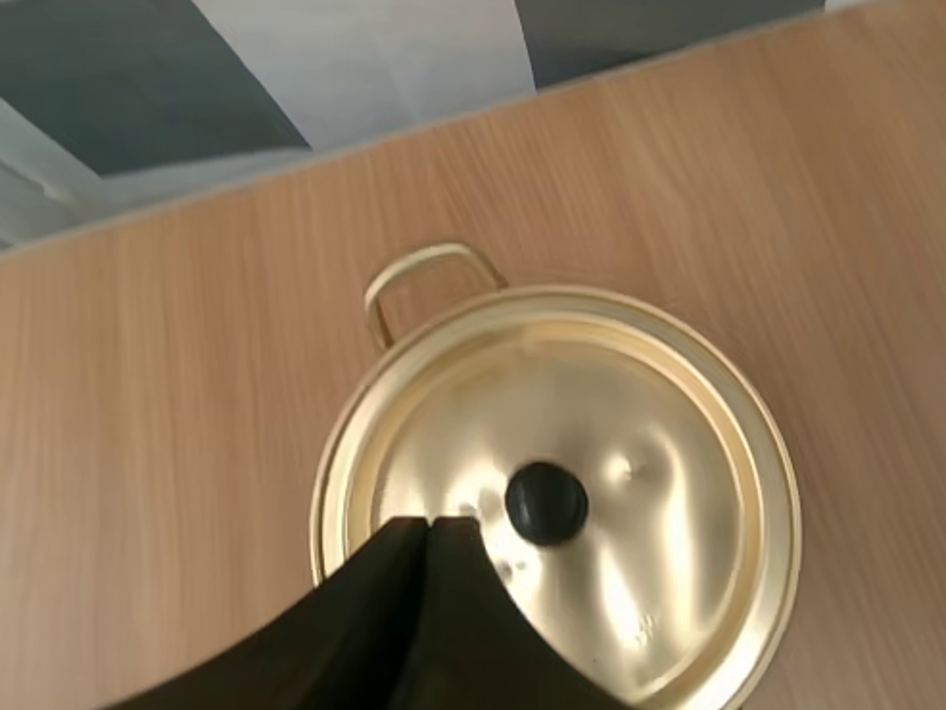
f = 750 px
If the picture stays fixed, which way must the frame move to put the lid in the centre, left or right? Right
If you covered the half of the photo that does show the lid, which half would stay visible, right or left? Left
